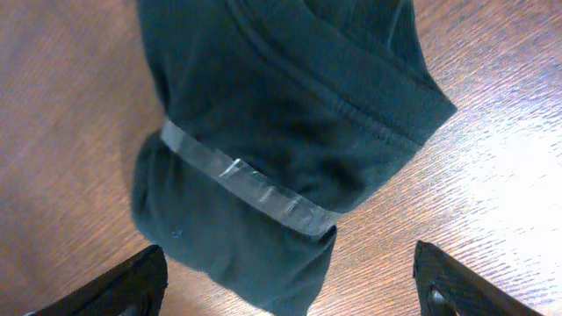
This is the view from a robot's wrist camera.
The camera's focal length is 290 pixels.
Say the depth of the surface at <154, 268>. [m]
~0.080 m
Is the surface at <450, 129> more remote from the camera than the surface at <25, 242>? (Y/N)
N
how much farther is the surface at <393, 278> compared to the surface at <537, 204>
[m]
~0.030 m
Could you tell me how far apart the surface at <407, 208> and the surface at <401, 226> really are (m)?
~0.012 m
